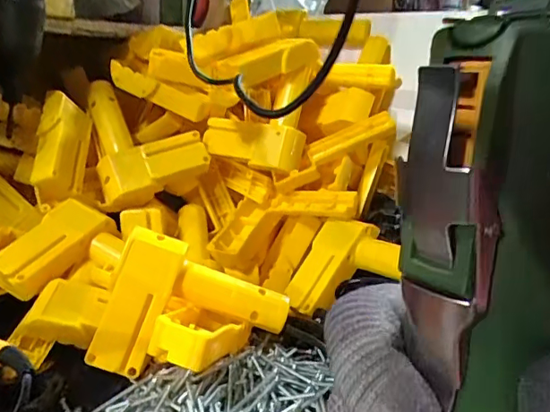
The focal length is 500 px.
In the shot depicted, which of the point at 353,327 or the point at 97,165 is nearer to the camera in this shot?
the point at 353,327

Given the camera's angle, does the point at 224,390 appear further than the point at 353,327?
Yes

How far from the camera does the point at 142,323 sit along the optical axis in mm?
384

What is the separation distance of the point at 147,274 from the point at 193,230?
0.504 ft

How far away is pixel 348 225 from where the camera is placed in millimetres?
500

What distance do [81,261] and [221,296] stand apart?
0.491 ft

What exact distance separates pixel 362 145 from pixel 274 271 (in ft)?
0.55

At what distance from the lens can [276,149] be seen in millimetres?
543

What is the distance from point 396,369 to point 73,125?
1.486 ft

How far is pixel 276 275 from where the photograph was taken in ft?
1.74

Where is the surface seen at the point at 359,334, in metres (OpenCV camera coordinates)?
(0.023, 0.035, 0.137)

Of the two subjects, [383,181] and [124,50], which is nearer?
[124,50]

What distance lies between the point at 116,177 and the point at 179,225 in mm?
89

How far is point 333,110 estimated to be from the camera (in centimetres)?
62.1

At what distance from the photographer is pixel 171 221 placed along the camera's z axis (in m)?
0.55

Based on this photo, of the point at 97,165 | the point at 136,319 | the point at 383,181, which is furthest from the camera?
the point at 383,181

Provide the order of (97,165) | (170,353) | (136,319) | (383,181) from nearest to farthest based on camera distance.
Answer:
1. (170,353)
2. (136,319)
3. (97,165)
4. (383,181)

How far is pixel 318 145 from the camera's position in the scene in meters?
0.55

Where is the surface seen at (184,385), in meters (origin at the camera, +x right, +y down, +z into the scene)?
(-0.069, 0.137, 0.385)

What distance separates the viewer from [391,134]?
0.55 metres

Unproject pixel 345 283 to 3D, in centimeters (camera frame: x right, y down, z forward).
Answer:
(6.6, 7.3, 47.1)

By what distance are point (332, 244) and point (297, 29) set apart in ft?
0.91

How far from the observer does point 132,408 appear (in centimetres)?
36.5
